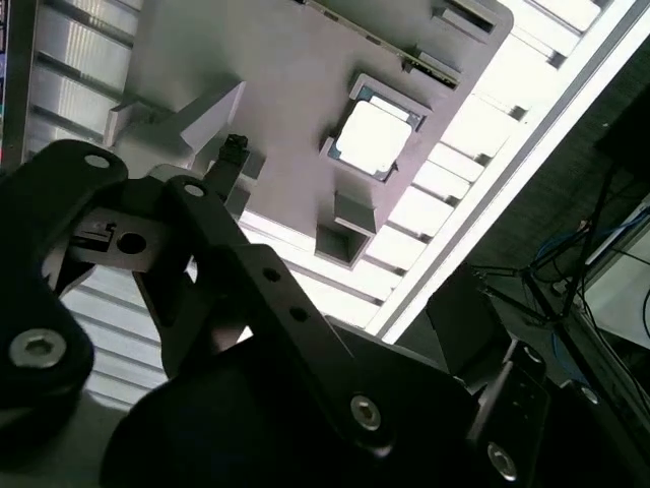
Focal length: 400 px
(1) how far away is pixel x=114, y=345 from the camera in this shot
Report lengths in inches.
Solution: 16.9 in.
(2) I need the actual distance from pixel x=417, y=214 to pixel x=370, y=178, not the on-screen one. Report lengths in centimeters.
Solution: 6.2 cm.
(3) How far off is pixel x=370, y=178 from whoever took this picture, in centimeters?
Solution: 29.8 cm.
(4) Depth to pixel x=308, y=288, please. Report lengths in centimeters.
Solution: 37.9 cm.
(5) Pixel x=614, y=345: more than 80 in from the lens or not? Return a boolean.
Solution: False
